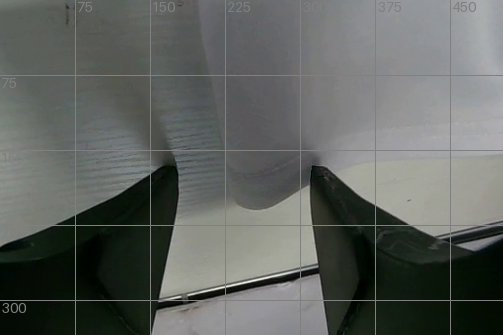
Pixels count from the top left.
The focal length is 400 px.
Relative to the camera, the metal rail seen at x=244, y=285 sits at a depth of 259mm.
